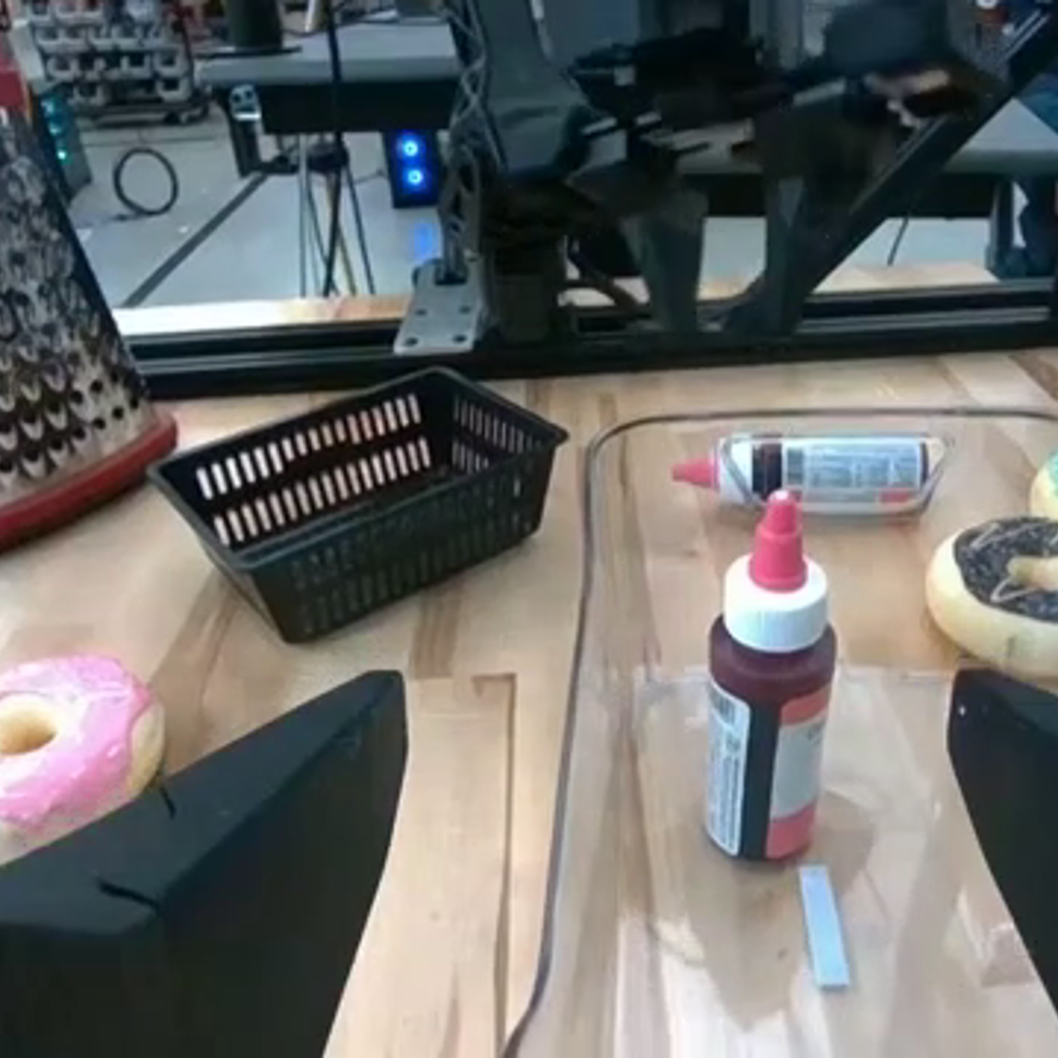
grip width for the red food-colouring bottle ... 3.2cm
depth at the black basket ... 45.6cm
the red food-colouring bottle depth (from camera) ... 24.6cm
